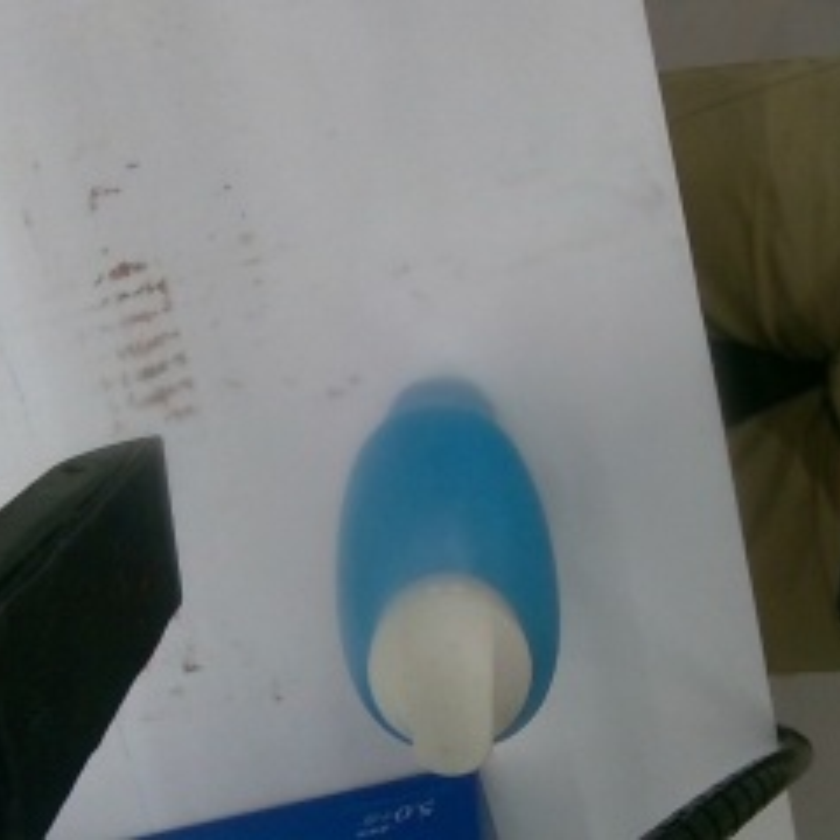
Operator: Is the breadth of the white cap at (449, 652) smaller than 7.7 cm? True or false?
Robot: true
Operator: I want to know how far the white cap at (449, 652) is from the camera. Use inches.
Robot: Looks like 5.5 in.
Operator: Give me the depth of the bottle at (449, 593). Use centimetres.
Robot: I'd estimate 14.7 cm.
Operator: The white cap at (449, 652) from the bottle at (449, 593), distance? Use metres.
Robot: ~0.012 m
